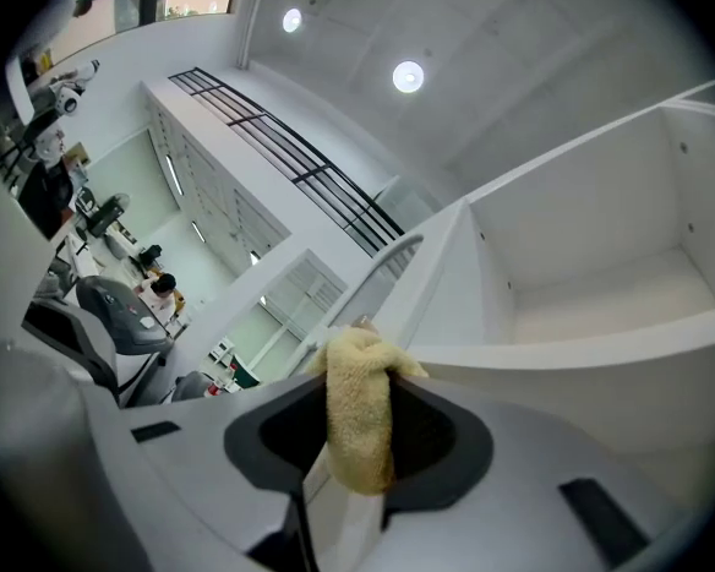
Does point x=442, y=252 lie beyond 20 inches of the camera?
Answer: nope
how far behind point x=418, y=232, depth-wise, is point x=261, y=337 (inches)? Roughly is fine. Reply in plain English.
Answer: The range offset of point x=261, y=337 beyond point x=418, y=232 is 210 inches.
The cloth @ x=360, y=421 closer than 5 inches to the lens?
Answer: yep
